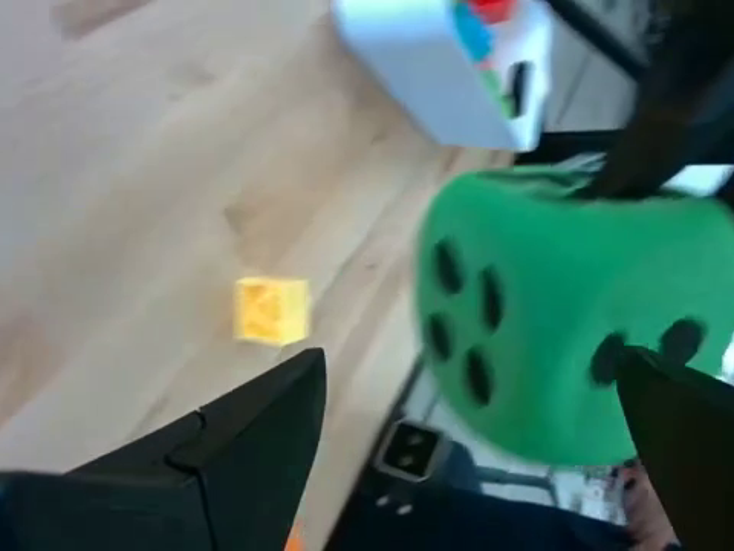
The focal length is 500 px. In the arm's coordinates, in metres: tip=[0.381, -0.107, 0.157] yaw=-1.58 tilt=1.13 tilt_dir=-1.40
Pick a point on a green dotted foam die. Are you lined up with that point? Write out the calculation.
Green dotted foam die: pixel (558, 277)
Where the gripper would land, going straight down: (50, 295)
Offset right in the picture ~ 0.019 m
Offset up in the picture ~ 0.018 m
Picture right, in the arm's axes = (cos(yaw), sin(yaw)) = (cos(-1.58), sin(-1.58)) = (-0.009, -1.000)
Picture up, in the arm's axes = (-sin(yaw), cos(yaw)) = (1.000, -0.009)
Move = offset right * picture right + offset up * picture up = 0.019 * (-0.009, -1.000) + 0.018 * (1.000, -0.009) = (0.018, -0.019) m
Target = tip + move = (0.381, -0.107) + (0.018, -0.019) = (0.399, -0.126) m
Distance to move = sqrt(0.018**2 + (-0.019)**2) = 0.026 m
Lined up (within 0.02 m)? 0.026 >= 0.02, so no
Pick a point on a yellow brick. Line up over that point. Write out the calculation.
Yellow brick: pixel (269, 299)
Where the gripper would land, going straight down: (50, 295)
Offset right in the picture ~ 0.088 m
Offset up in the picture ~ -0.017 m
Picture right, in the arm's axes = (cos(yaw), sin(yaw)) = (cos(-1.58), sin(-1.58)) = (-0.009, -1.000)
Picture up, in the arm's axes = (-sin(yaw), cos(yaw)) = (1.000, -0.009)
Move = offset right * picture right + offset up * picture up = 0.088 * (-0.009, -1.000) + (-0.017) * (1.000, -0.009) = (-0.018, -0.088) m
Target = tip + move = (0.381, -0.107) + (-0.018, -0.088) = (0.363, -0.195) m
Distance to move = sqrt((-0.018)**2 + (-0.088)**2) = 0.090 m
Lined up before the move (within 0.02 m)? 0.090 >= 0.02, so no
